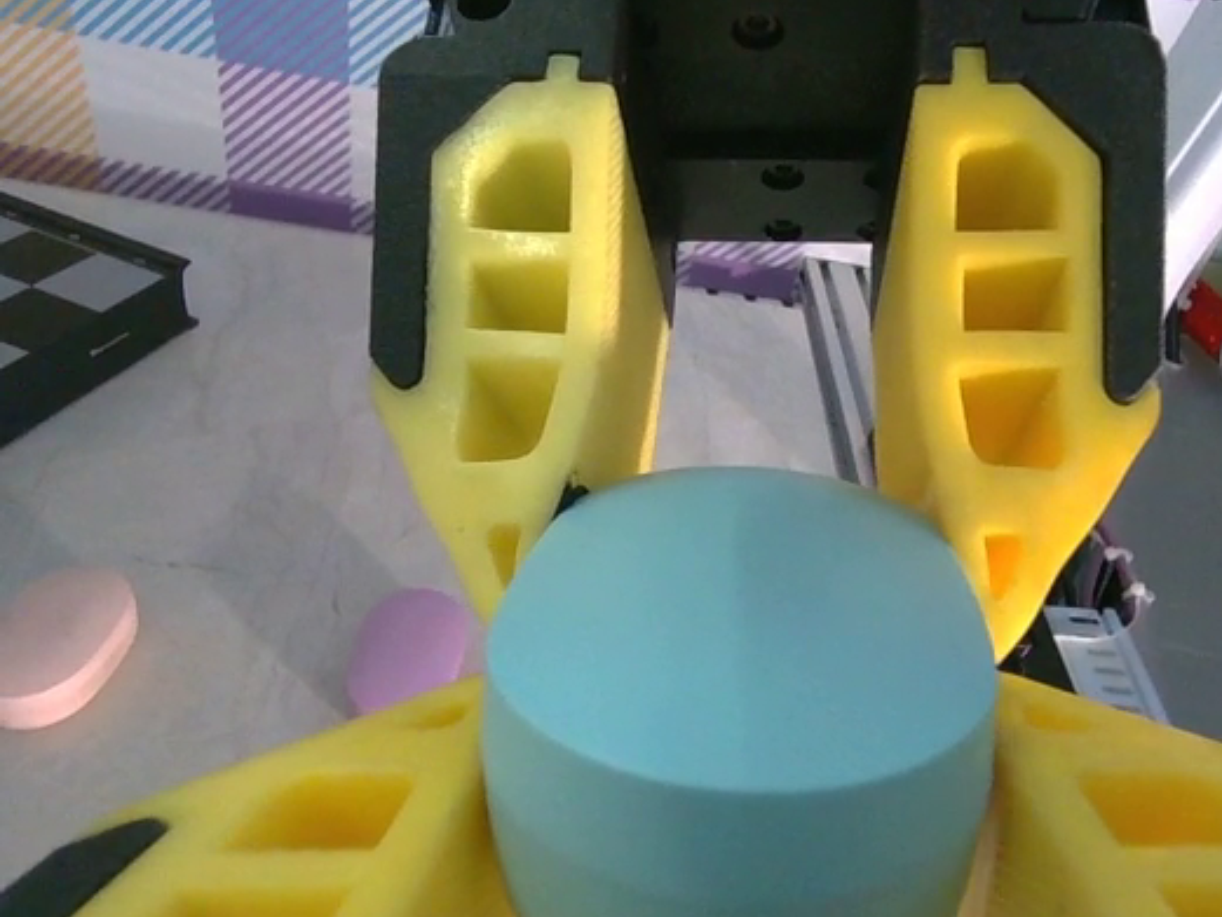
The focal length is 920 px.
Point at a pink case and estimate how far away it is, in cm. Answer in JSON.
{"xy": [59, 646], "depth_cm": 32.5}
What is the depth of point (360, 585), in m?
0.40
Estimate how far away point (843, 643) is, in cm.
7.0
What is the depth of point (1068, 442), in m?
0.09
